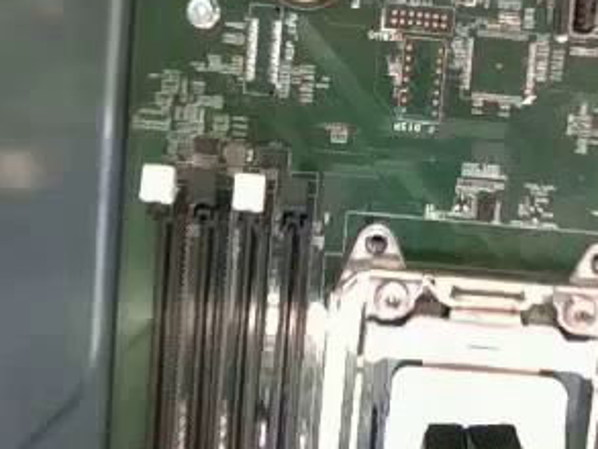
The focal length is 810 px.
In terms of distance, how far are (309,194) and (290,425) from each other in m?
0.059

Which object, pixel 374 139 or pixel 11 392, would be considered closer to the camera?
pixel 11 392

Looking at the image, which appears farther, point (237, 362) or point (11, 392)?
point (237, 362)

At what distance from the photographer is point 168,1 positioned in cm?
19.9

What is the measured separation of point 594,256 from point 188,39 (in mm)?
115

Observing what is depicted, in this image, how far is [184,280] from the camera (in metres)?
0.210

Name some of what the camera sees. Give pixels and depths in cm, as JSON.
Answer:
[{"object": "cpu", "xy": [464, 403], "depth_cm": 19.7}]

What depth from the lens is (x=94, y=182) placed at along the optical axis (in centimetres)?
19.4

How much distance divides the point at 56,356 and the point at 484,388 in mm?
98

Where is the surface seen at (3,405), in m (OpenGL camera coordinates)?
(-0.055, -0.034, -0.166)

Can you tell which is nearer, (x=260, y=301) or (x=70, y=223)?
(x=70, y=223)

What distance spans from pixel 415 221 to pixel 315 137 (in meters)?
0.033

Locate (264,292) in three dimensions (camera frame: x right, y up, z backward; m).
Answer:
(-0.008, -0.017, -0.207)

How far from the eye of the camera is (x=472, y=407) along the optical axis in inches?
7.75

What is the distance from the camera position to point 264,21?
0.650 feet

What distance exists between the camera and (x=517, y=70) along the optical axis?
194 millimetres

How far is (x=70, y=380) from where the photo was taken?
19.7cm

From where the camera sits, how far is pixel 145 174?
0.208m
